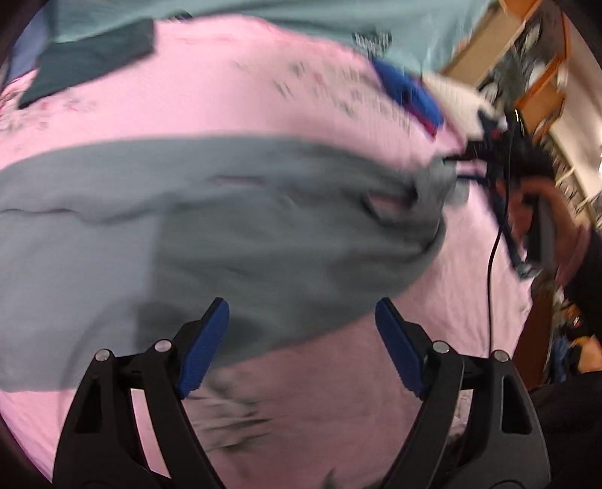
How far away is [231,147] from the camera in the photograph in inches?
7.94

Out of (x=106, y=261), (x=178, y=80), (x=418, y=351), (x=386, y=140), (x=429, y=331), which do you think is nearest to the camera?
(x=418, y=351)

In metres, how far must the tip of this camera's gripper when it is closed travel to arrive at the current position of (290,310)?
0.03

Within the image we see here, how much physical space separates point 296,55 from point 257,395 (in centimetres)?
51.1

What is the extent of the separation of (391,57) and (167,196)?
2.513 ft

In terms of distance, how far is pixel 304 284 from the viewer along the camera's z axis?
0.539 feet

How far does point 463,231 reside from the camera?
0.30 m

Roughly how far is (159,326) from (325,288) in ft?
0.39

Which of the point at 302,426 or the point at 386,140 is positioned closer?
the point at 302,426

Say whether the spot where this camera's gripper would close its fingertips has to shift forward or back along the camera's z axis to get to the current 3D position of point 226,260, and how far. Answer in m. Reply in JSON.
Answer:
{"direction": "forward", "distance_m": 0.021}

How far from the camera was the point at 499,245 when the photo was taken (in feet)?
1.19

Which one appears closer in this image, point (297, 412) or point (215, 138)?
point (297, 412)

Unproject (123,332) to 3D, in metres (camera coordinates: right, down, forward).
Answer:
(-0.108, 0.056, 0.102)

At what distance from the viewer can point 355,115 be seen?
31.8cm

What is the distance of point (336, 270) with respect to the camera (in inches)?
7.01

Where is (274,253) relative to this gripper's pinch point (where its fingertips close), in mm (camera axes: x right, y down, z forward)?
(-19, -25, 34)

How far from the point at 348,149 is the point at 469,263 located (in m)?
0.23

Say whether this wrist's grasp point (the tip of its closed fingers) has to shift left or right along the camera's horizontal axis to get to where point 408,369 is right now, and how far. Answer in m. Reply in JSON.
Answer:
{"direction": "right", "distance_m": 0.040}

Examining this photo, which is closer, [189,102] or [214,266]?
[214,266]

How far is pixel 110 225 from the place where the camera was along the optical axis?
4.92 inches

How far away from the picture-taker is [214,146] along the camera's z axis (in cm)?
19.4

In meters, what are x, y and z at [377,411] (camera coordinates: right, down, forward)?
(0.060, 0.135, 0.138)

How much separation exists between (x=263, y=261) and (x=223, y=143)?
0.409 feet

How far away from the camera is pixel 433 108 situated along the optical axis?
468 mm

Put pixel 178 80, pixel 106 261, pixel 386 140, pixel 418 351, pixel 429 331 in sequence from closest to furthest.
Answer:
1. pixel 418 351
2. pixel 106 261
3. pixel 429 331
4. pixel 178 80
5. pixel 386 140

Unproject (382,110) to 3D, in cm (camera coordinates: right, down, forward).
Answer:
(15.7, -24.8, 37.5)

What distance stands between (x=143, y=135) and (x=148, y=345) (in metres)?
0.18
